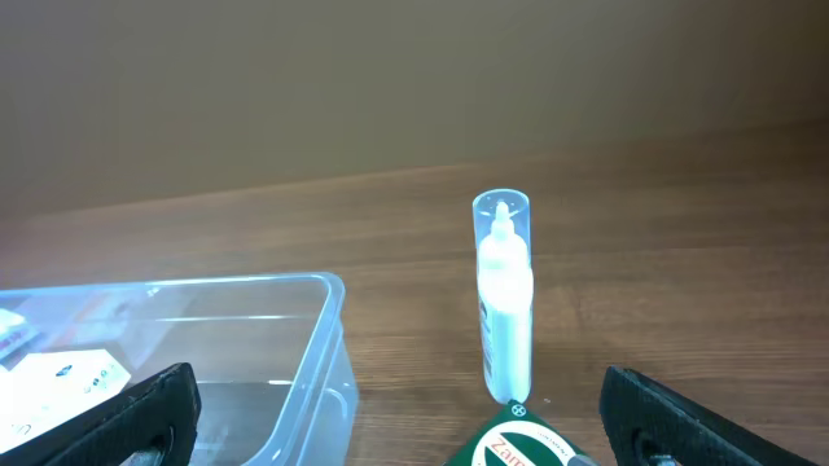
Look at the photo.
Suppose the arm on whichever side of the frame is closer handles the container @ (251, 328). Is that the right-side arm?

no

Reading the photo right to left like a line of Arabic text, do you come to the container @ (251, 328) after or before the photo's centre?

after

